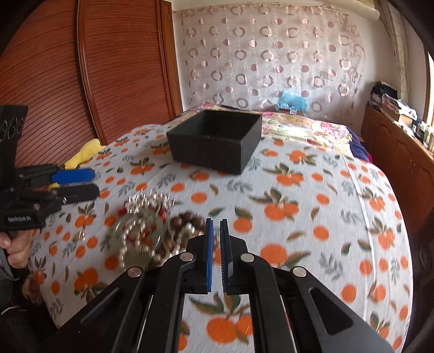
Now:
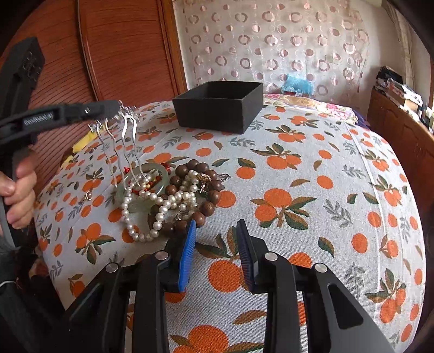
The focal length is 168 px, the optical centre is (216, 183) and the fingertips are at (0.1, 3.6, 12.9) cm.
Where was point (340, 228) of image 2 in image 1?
[332, 281]
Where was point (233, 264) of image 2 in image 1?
[230, 321]
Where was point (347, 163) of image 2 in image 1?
[344, 207]
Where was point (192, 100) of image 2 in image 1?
[188, 137]
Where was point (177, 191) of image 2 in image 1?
[173, 245]
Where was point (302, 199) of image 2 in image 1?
[298, 254]
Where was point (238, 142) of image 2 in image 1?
[235, 187]
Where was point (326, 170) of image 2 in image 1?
[323, 219]
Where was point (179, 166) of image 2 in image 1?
[174, 218]
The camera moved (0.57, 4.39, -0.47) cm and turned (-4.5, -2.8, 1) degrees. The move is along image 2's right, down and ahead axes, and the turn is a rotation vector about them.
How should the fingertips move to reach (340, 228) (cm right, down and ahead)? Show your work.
In image 1: (332, 281)
Lens distortion: too large to triangulate
Estimated depth: about 12.0 cm
Right of the camera: about 11.6 cm
Down from the camera: about 4.2 cm
Offset = (right, down, depth) - fingertips = (11.6, 4.2, 12.0) - (0.1, 3.6, 12.9) = (11.5, 0.6, -0.9) cm
Between the fingers? no
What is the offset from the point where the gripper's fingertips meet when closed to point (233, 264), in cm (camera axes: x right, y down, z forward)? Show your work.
In image 1: (230, 321)
Lens distortion: too large to triangulate
Estimated depth: about 11.7 cm
Right of the camera: about 1.3 cm
Down from the camera: about 6.2 cm
Offset = (right, down, depth) - fingertips = (1.3, 6.2, 11.7) - (0.1, 3.6, 12.9) = (1.2, 2.6, -1.2) cm
Between the fingers? no
